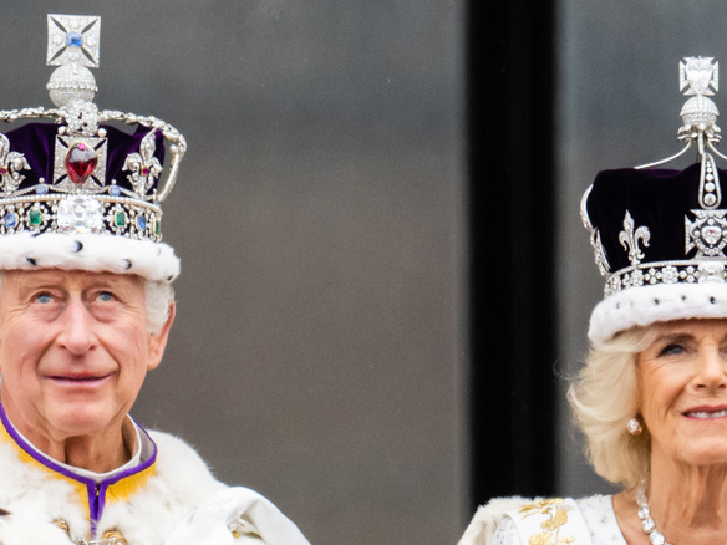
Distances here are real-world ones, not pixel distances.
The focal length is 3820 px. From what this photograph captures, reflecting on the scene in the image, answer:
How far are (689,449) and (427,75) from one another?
3.70 meters

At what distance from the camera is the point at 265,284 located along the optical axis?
13048mm

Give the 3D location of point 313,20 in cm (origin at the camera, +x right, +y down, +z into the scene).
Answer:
(-17, -87, 1319)

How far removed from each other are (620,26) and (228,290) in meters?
1.68

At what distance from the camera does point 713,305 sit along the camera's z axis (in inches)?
385

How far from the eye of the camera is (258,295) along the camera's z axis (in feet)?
42.8

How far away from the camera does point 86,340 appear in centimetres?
956

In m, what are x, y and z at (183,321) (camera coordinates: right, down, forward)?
(-0.61, 0.17, 12.95)

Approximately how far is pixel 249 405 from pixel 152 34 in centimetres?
130

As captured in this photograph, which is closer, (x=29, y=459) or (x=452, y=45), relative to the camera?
(x=29, y=459)

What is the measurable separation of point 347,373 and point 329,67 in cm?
106

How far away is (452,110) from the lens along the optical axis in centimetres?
1334

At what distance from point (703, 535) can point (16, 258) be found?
1.95m

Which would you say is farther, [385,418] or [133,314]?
[385,418]

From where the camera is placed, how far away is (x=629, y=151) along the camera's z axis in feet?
43.7

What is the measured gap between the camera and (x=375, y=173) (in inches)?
522

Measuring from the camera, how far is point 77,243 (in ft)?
31.5

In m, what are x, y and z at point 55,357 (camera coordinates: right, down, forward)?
(-0.77, 0.21, 9.60)

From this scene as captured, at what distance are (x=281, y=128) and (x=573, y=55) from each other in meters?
1.08

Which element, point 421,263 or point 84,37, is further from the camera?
point 421,263

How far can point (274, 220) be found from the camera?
13.1 metres
